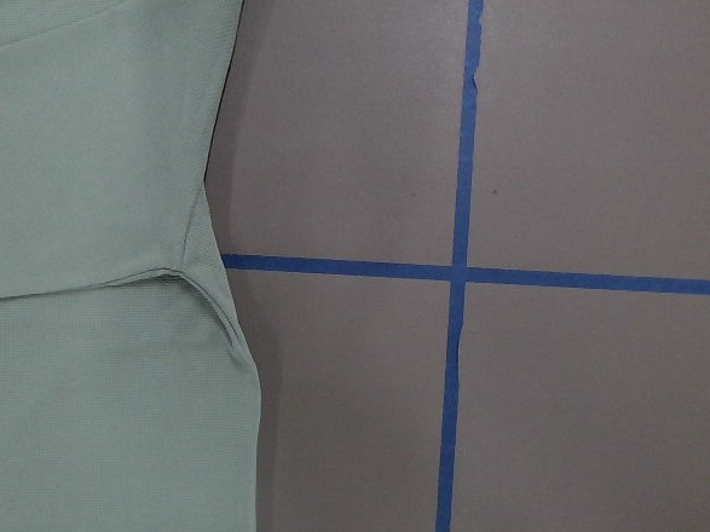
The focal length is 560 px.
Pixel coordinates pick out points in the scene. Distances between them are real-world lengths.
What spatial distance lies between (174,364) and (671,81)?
1.265 feet

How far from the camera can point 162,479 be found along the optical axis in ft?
1.231

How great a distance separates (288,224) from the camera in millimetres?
378

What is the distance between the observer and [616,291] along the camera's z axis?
374 millimetres

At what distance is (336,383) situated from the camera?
0.376 m

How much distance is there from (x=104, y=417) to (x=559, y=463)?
30.5 cm

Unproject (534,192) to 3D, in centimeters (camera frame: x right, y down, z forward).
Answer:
(12.0, -4.9, 37.6)

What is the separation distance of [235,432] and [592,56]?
34.8 centimetres

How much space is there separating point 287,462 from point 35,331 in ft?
0.625

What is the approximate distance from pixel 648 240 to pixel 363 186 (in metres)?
0.195

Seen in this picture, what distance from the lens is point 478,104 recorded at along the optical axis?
1.237ft

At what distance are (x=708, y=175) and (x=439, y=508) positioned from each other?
11.29 inches

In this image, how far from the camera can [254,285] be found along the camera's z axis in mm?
378

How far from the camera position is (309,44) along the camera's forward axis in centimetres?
38.0

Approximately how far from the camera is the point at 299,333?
0.377 metres

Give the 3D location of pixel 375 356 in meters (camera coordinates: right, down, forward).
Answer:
(0.014, 0.061, 0.376)

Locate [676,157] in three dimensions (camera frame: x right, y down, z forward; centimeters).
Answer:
(21.7, -7.3, 37.4)

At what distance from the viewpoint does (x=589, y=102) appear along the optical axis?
1.233 ft
